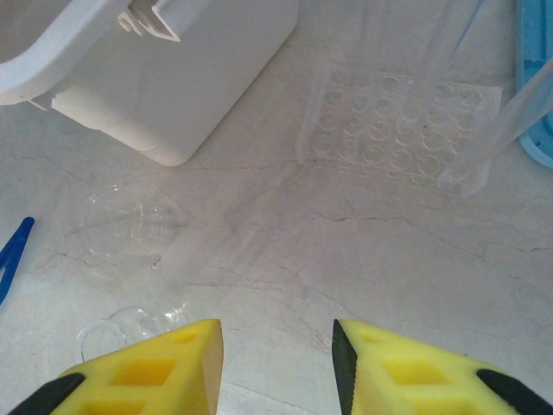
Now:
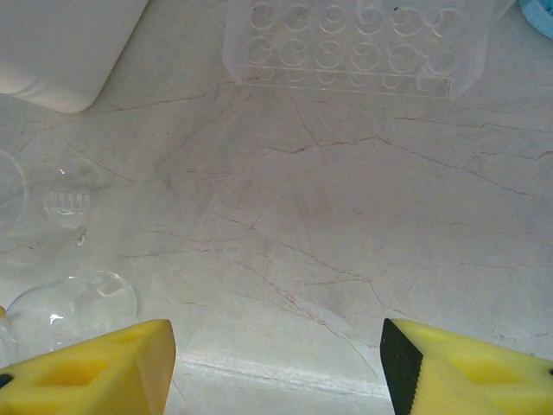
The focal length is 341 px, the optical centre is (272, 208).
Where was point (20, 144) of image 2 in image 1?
[122, 183]
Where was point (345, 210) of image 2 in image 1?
[372, 271]
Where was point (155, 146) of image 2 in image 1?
[228, 200]
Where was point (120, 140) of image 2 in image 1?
[201, 191]
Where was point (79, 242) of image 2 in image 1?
[154, 266]
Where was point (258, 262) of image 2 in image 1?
[297, 303]
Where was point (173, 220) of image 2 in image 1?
[233, 260]
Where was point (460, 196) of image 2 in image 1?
[465, 273]
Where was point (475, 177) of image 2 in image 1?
[479, 260]
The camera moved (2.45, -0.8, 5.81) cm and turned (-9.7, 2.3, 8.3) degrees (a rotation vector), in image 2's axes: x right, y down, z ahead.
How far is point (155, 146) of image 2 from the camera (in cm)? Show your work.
Same point in image 1: (228, 200)
Lens distortion: small
With the camera's turn undone = (228, 200) rotated by (9.7, -2.3, -8.3) degrees = (208, 149)
Parallax in x = 208 - 155 = 53 px
Pixels from centre = 208 - 272 = -64 px
Depth = (focal length * move right - pixels from centre * move ahead) / parallax = (341 * 2.45 - (-64) * 5.81) / 53 = (835.45 - (-371.84)) / 53 = 1207.29 / 53 = 22.8 cm
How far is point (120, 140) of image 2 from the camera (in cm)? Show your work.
Same point in image 1: (201, 191)
Lens distortion: small
With the camera's turn undone = (201, 191) rotated by (9.7, -2.3, -8.3) degrees = (179, 144)
Parallax in x = 179 - 120 = 59 px
Pixels from centre = 179 - 272 = -93 px
Depth = (focal length * move right - pixels from centre * move ahead) / parallax = (341 * 2.45 - (-93) * 5.81) / 59 = (835.45 - (-540.33)) / 59 = 1375.78 / 59 = 23.3 cm
